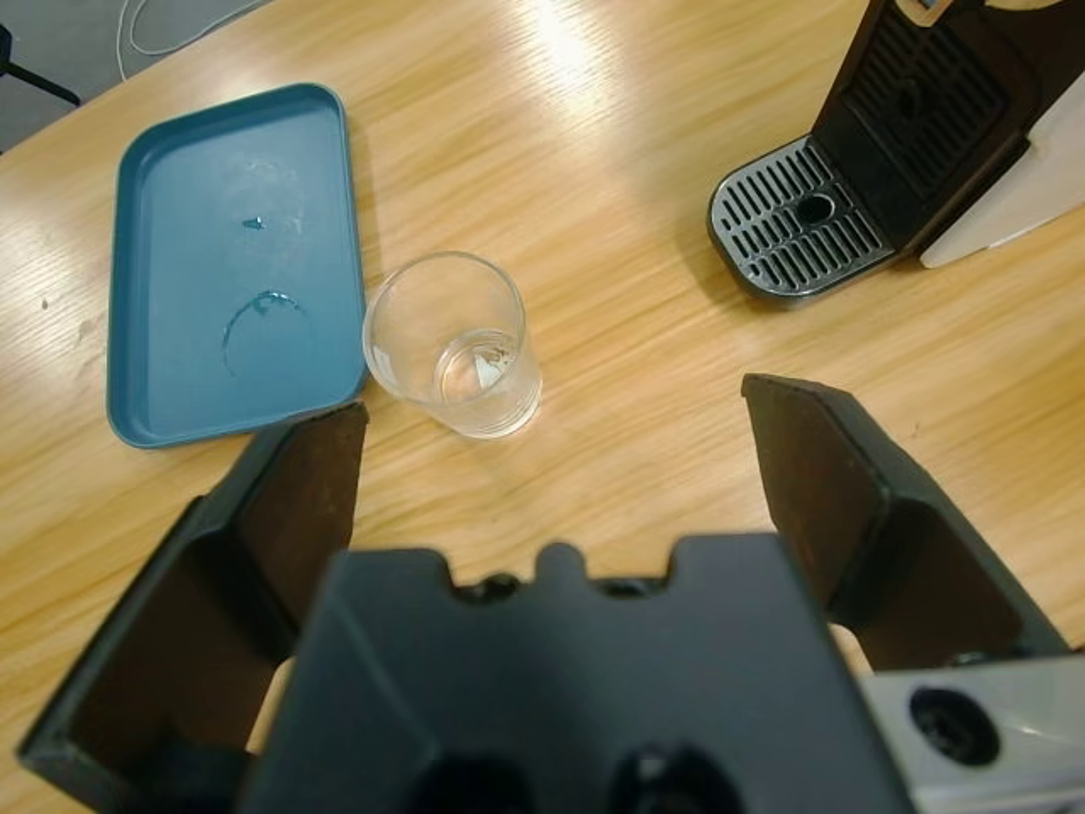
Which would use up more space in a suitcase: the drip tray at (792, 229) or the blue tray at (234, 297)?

the blue tray

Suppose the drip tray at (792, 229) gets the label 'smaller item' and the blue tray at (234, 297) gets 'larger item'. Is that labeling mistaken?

no

